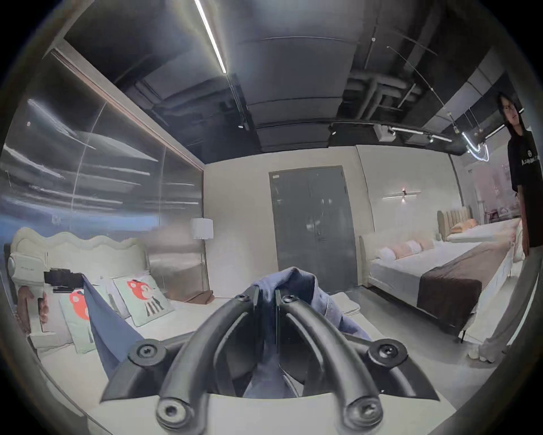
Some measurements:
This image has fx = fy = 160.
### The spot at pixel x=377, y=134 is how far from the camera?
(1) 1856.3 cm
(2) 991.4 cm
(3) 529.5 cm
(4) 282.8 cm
(4)

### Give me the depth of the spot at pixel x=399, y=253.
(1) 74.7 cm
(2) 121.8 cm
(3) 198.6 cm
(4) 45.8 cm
(3)

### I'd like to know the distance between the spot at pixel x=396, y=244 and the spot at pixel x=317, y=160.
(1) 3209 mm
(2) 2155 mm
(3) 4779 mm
(2)

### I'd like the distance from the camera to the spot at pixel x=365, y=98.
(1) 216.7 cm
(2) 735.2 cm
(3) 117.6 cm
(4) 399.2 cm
(1)

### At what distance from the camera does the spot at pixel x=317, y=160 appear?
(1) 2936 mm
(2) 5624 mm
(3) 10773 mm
(1)

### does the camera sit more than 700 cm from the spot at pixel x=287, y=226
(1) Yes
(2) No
(2)

